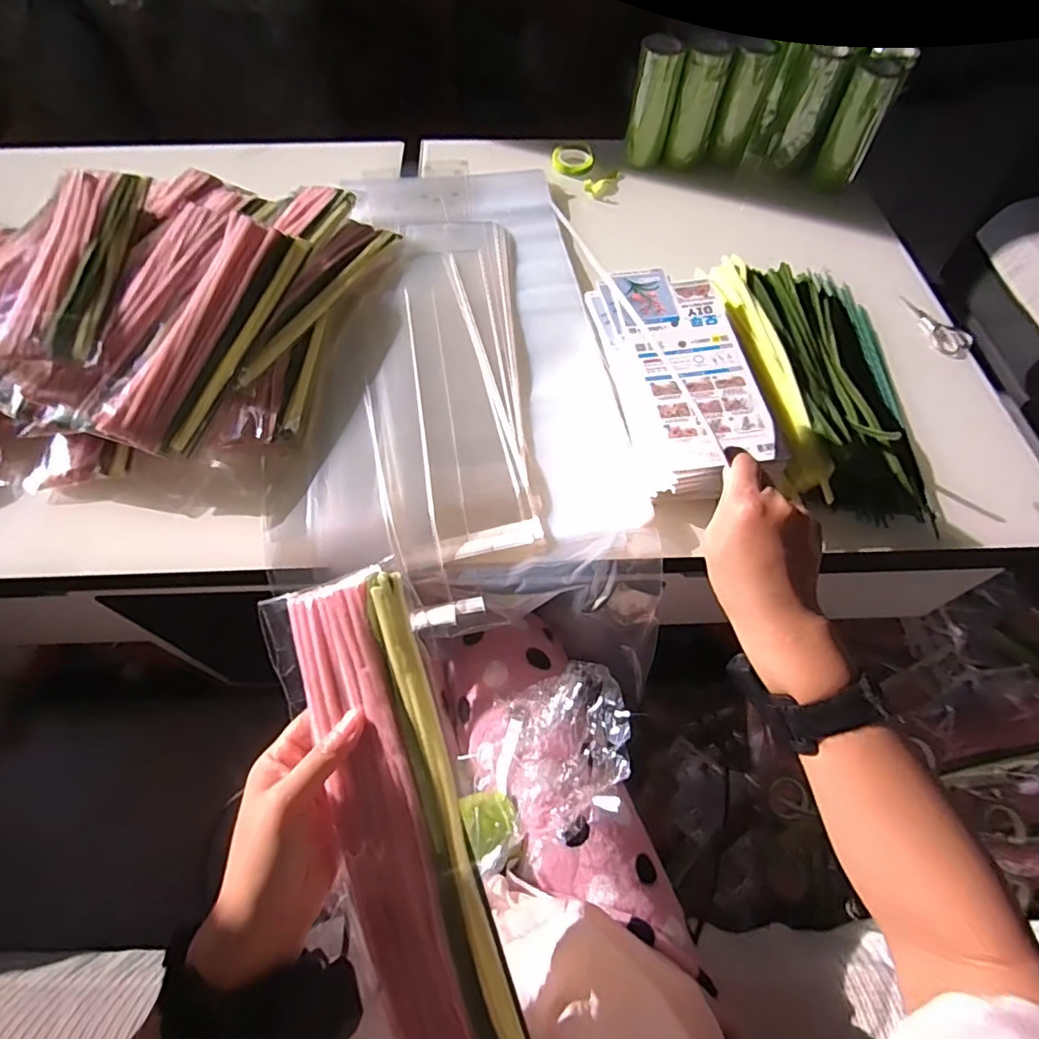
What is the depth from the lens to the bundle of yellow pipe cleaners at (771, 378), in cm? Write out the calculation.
Edge pixels: (738, 257), (828, 502)
Physical size across the view ≈ 27.8 cm
Apparent size = √((828 − 738)² + (502 − 257)²) = 261 px
Focal length ≈ 560 px
Distance from the camera = focal length × physical size ÷ apparent size = 560 × 27.8 ÷ 261 = 59.6 cm
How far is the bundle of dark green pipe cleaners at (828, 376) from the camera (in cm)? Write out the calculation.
Edge pixels: (804, 273), (872, 519)
Physical size across the view ≈ 28.2 cm
Apparent size = √((872 − 804)² + (519 − 273)²) = 255 px
Distance from the camera = focal length × physical size ÷ apparent size = 560 × 28.2 ÷ 255 = 61.9 cm
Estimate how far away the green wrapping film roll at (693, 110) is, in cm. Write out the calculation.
Edge pixels: (714, 34), (682, 168)
Physical size across the view ≈ 20.5 cm
Apparent size = √((714 − 682)² + (168 − 34)²) = 138 px
Distance from the camera = focal length × physical size ÷ apparent size = 560 × 20.5 ÷ 138 = 83.2 cm
